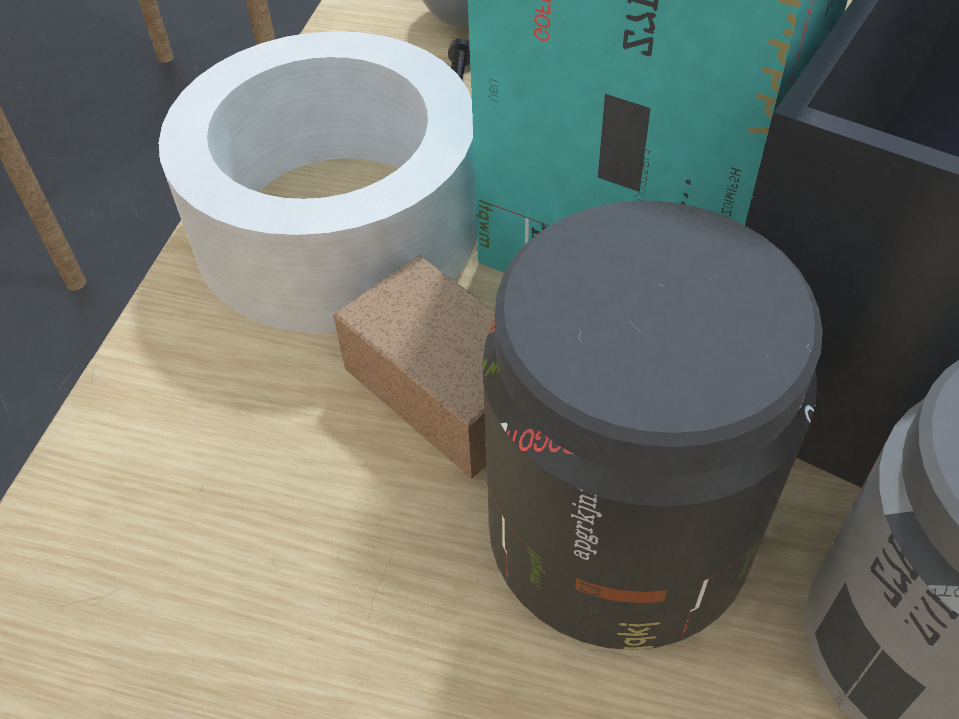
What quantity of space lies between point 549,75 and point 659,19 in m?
0.041

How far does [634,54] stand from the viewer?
26.8cm

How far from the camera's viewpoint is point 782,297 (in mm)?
218

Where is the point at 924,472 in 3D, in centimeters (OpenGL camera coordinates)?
(8.9, -2.3, -20.0)

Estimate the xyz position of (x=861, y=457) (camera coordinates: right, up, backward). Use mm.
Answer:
(113, -29, -296)

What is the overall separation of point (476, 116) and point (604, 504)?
0.150m

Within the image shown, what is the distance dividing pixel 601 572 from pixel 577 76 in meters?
0.138

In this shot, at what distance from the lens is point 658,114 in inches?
10.93

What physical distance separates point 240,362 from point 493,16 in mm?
143

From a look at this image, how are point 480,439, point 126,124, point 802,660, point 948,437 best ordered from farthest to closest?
point 126,124, point 480,439, point 802,660, point 948,437

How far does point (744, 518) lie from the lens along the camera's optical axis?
22.4 centimetres

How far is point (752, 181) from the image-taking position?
0.278m

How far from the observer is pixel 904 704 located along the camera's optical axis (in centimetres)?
23.3

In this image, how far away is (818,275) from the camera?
256 mm

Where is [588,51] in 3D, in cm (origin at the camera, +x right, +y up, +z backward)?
(3.0, 8.5, -27.5)

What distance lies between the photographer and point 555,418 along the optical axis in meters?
0.204

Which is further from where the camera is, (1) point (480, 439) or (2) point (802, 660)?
(1) point (480, 439)

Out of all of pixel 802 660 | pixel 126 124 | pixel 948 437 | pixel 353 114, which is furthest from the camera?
pixel 126 124

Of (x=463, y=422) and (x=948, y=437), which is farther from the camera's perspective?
(x=463, y=422)

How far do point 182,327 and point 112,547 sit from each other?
86mm

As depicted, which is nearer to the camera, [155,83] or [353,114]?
[353,114]

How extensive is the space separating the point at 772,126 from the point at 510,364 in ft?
0.281

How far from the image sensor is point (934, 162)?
0.218m
